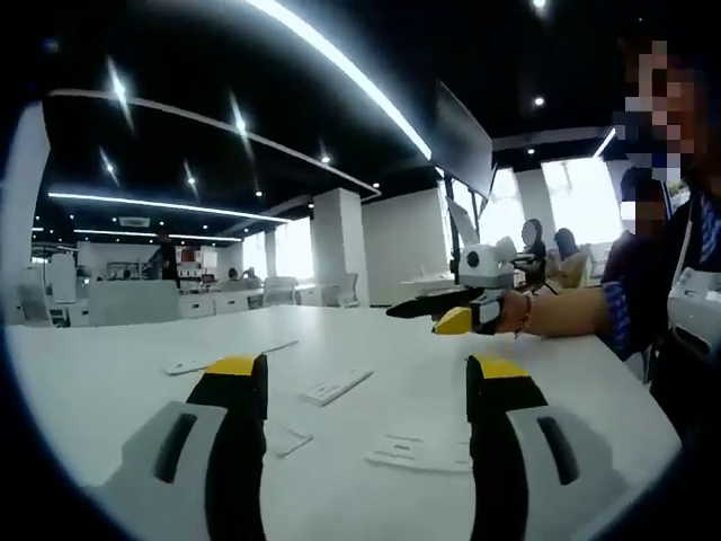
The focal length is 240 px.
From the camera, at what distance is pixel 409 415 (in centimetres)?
21.3

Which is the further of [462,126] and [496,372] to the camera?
[462,126]

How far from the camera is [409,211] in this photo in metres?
4.69

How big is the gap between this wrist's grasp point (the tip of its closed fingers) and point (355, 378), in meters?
0.24

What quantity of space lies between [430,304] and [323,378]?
20.0 cm

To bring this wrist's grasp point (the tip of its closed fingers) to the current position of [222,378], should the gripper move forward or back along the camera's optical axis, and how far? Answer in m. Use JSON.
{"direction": "back", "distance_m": 0.045}

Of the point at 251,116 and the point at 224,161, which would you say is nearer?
the point at 251,116

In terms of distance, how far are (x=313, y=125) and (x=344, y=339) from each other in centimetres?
297.5

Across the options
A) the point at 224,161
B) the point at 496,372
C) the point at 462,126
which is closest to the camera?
the point at 496,372

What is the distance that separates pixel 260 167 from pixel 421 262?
3.40 meters

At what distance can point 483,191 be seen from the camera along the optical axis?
1044 mm

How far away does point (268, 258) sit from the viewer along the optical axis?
588.4cm

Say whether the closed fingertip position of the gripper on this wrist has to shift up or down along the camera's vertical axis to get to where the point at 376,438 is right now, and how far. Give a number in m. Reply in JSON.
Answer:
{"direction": "down", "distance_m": 0.108}

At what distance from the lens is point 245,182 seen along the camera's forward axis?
3783 mm

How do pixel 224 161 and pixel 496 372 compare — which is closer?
pixel 496 372

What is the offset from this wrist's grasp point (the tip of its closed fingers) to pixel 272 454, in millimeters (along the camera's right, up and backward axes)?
(-81, -116, -24)

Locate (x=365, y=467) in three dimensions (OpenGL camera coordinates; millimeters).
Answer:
(-1, -157, -137)

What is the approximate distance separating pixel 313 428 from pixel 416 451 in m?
0.11

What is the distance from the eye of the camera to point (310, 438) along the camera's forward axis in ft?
0.59

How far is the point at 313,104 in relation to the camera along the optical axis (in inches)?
90.00

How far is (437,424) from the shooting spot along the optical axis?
0.19 m

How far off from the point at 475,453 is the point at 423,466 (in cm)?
10.6

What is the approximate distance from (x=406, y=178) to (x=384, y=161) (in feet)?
2.36

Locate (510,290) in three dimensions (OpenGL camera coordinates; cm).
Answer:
(21.5, -3.6, -30.9)

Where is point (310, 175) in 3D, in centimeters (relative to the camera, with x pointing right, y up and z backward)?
(-102.2, 162.8, -398.2)

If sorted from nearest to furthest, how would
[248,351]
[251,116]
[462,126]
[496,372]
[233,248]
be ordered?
1. [496,372]
2. [248,351]
3. [462,126]
4. [251,116]
5. [233,248]

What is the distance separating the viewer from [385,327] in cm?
71.6
